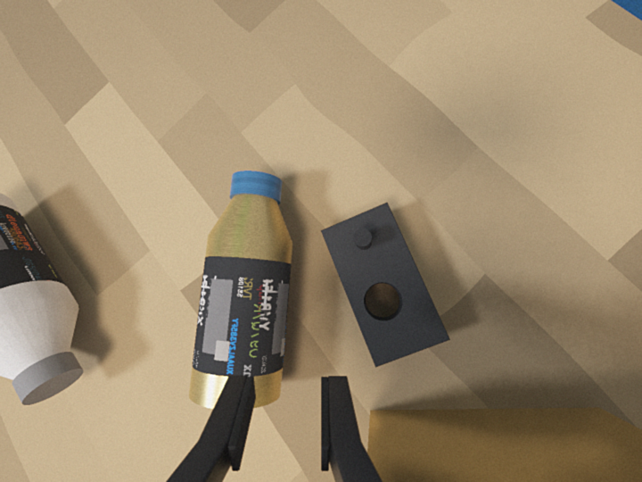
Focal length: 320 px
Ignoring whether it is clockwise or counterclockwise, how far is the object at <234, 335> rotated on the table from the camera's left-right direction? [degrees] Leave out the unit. 86
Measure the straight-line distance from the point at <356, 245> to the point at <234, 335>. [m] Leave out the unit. 0.078
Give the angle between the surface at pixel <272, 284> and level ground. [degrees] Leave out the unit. 55
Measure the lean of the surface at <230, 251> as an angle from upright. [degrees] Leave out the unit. 89
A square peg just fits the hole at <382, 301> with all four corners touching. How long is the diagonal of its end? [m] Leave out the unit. 0.020
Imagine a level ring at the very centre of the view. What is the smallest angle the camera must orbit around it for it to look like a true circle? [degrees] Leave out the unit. 13
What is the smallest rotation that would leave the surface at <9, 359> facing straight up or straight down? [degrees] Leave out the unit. 32
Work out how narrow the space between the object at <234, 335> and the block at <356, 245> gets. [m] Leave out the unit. 0.018
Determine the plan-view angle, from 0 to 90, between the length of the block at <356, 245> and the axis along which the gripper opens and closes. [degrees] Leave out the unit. 68
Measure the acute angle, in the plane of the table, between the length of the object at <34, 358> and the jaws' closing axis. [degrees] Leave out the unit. 48
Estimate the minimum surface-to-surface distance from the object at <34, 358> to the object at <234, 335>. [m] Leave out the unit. 0.077
